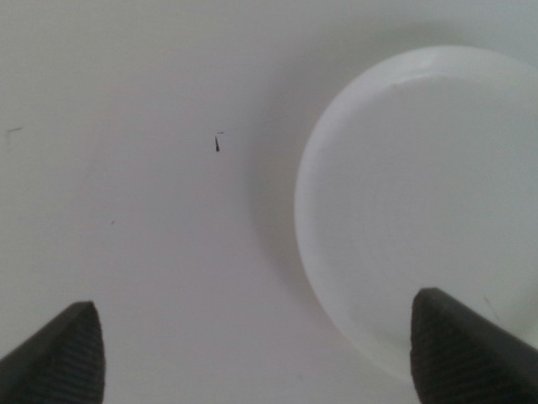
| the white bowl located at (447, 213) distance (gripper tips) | 8.5 in |
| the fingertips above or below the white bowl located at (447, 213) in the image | below |
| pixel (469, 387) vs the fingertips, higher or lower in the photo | lower |
